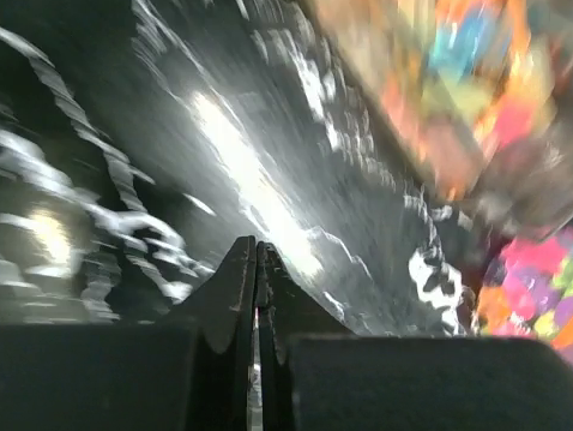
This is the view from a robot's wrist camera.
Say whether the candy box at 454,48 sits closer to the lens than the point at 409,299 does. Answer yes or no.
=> yes
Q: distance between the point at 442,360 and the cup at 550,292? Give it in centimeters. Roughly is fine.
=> 26cm
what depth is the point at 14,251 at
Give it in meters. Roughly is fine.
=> 0.18m
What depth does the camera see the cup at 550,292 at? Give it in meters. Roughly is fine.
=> 0.26m
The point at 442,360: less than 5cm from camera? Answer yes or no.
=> yes
